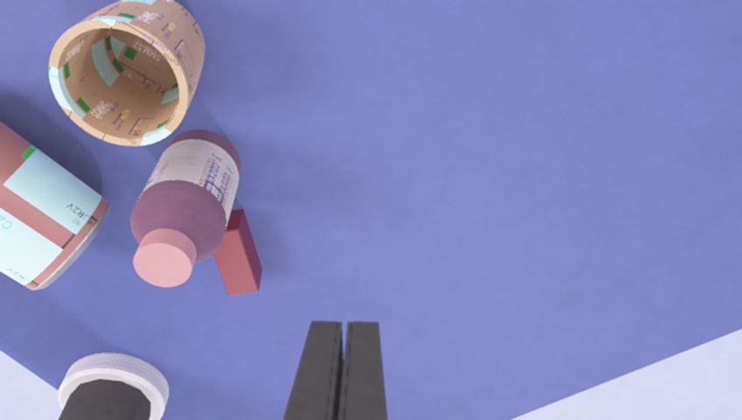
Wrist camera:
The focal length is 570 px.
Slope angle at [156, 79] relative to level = 0°
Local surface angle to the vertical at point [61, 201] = 19°
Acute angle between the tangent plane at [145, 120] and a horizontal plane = 88°
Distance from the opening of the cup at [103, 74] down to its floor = 67 millimetres
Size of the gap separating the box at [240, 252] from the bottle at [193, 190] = 14 millimetres
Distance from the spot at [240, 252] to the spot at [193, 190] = 94 millimetres
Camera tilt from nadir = 34°
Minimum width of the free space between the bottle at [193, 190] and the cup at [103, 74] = 26 millimetres
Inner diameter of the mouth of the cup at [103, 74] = 59 millimetres
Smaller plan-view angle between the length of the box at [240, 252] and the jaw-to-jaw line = 83°
